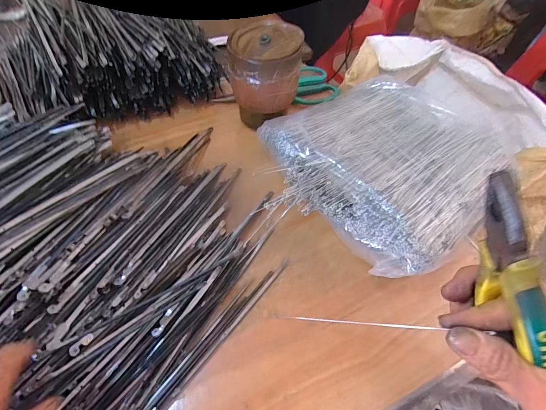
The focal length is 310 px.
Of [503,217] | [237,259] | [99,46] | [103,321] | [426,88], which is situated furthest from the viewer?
[426,88]

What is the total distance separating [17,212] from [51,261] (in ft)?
0.181

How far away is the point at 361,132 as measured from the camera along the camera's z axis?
34.2 cm

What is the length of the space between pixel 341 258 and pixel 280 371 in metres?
0.123

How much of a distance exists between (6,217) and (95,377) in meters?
0.145

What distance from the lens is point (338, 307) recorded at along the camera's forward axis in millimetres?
293

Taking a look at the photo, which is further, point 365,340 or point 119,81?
point 119,81

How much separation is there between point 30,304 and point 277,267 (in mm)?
201

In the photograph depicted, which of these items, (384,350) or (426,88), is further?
(426,88)

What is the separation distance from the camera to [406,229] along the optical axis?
261mm

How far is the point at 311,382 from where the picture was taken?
0.837 feet

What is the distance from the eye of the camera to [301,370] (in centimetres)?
26.0

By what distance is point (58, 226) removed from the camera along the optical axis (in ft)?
0.861

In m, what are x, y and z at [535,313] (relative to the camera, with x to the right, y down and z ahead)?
(0.138, 0.057, 0.163)

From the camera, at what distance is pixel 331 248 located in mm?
326

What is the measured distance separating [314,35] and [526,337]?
3.014 ft

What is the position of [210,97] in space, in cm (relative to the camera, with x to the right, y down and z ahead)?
(-9.1, -15.8, 45.6)

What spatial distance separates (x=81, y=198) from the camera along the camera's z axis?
0.935ft

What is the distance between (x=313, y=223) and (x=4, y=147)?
0.305 meters

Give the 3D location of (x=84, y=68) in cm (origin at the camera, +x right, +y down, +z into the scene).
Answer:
(-22.2, -16.1, 36.6)

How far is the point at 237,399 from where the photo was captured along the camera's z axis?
0.250 m

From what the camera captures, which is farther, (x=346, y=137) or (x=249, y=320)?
(x=346, y=137)

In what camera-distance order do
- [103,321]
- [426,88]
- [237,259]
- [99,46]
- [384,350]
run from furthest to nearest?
[426,88]
[99,46]
[237,259]
[384,350]
[103,321]
